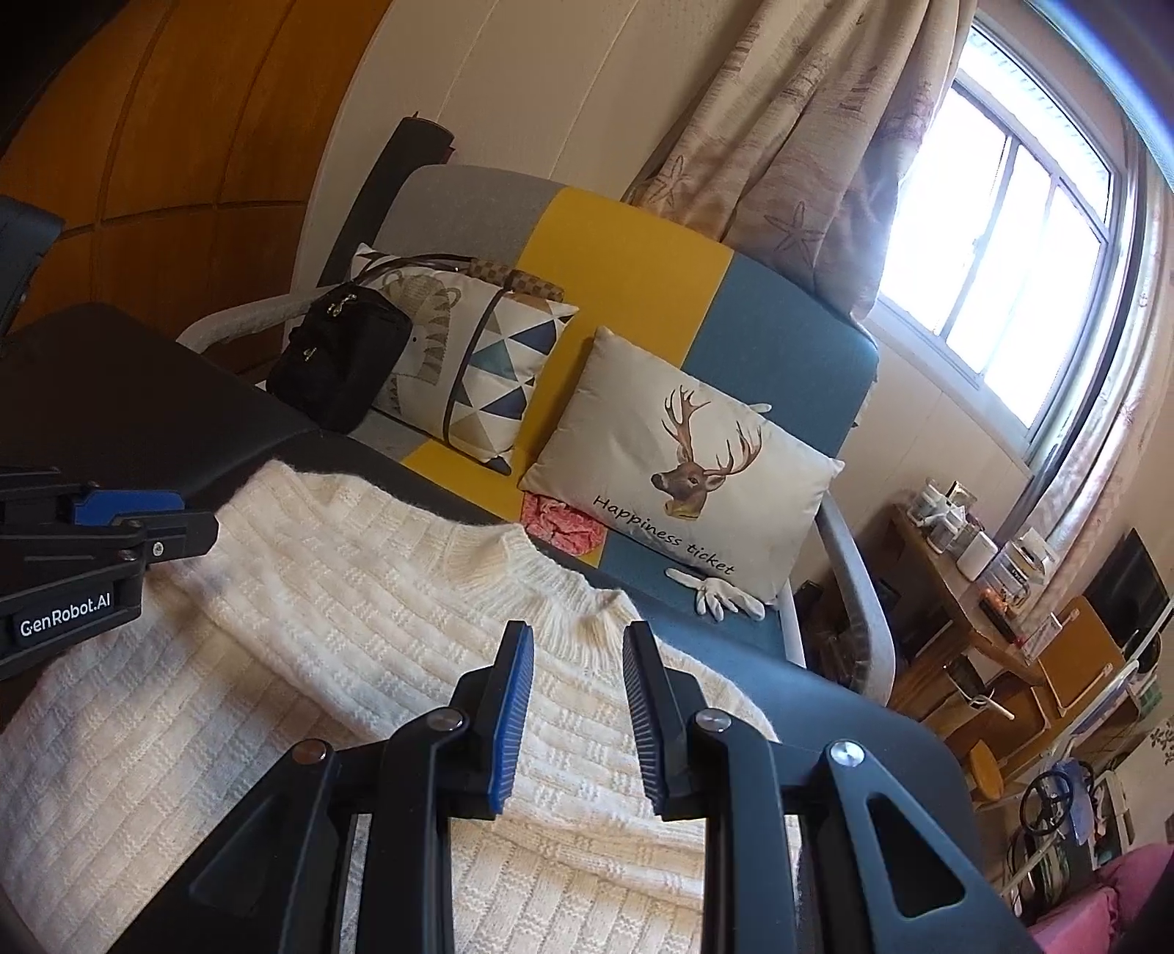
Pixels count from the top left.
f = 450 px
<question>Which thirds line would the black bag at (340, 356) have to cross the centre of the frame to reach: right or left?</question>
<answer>right</answer>
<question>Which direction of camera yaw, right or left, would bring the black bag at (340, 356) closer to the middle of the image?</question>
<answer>left</answer>
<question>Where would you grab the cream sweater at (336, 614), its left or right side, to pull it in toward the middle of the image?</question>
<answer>right</answer>
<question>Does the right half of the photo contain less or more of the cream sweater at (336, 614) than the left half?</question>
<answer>less</answer>
